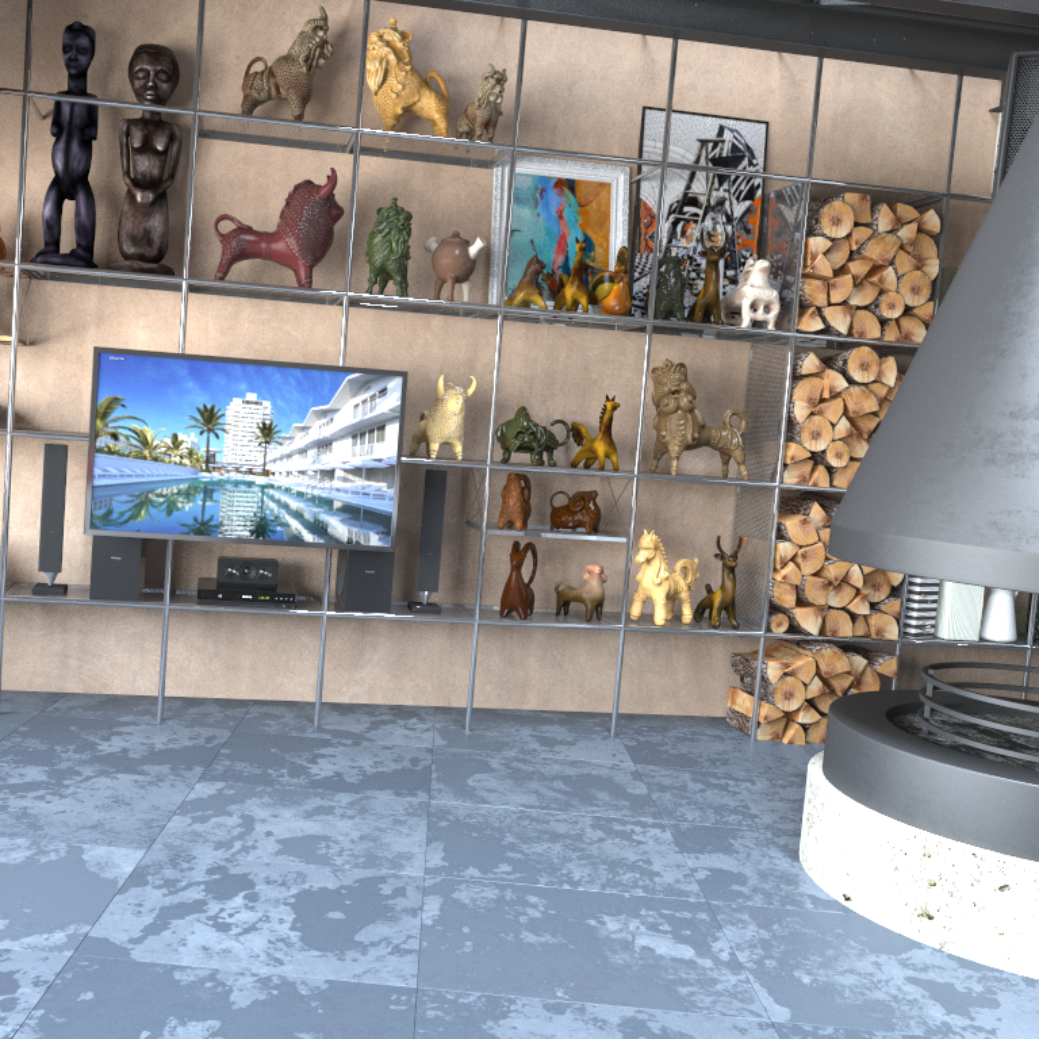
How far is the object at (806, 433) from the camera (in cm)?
466.0
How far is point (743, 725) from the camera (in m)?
4.72
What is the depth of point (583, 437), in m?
4.54
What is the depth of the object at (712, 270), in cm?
457.4
